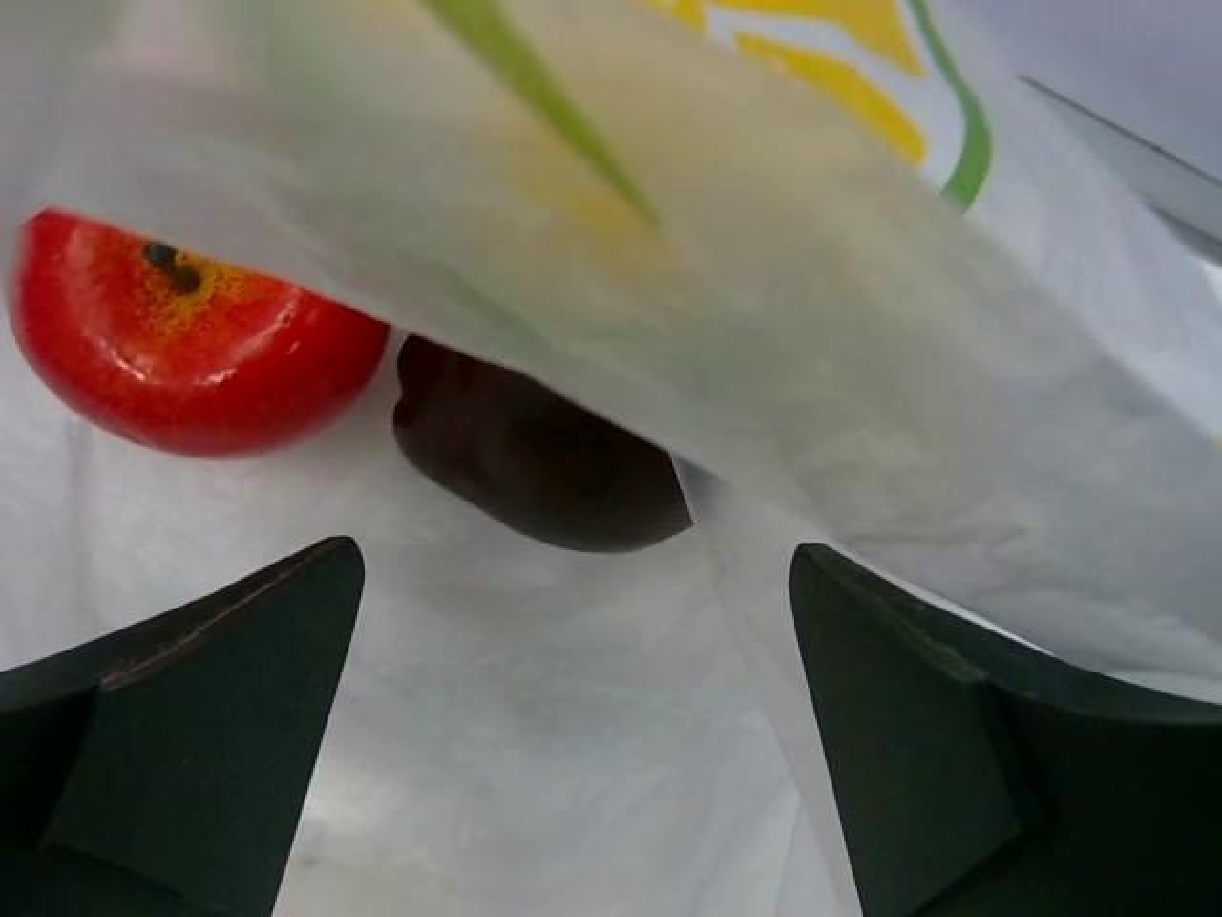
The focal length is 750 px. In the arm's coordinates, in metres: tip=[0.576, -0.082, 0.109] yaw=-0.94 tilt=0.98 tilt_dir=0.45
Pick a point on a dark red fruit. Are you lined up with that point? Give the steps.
Dark red fruit: at (535, 449)
Spot straight below the gripper: (518, 544)
Error right in the picture ≈ -0.002 m
Error up in the picture ≈ 0.025 m
Picture right, in the arm's axes = (cos(yaw), sin(yaw)) = (cos(-0.94), sin(-0.94)) = (0.590, -0.808)
Picture up, in the arm's axes = (-sin(yaw), cos(yaw)) = (0.808, 0.590)
Move = error right × picture right + error up × picture up = -0.002 × (0.590, -0.808) + 0.025 × (0.808, 0.590) = (0.019, 0.016) m
Goal = tip + move = (0.576, -0.082) + (0.019, 0.016) = (0.595, -0.066) m
Distance to move = √(0.019² + 0.016²) = 0.025 m
Lined up (within 0.02 m)? 0.025 ≥ 0.02, so no
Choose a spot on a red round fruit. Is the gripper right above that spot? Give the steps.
Red round fruit: at (182, 335)
Spot straight below the gripper: (518, 544)
Error right in the picture ≈ -0.080 m
Error up in the picture ≈ 0.046 m
Picture right, in the arm's axes = (cos(yaw), sin(yaw)) = (cos(-0.94), sin(-0.94)) = (0.590, -0.808)
Picture up, in the arm's axes = (-sin(yaw), cos(yaw)) = (0.808, 0.590)
Move = error right × picture right + error up × picture up = -0.080 × (0.590, -0.808) + 0.046 × (0.808, 0.590) = (-0.010, 0.092) m
Goal = tip + move = (0.576, -0.082) + (-0.010, 0.092) = (0.566, 0.010) m
Distance to move = √((-0.010)² + 0.092²) = 0.093 m
Lined up (within 0.02 m)? 0.093 ≥ 0.02, so no
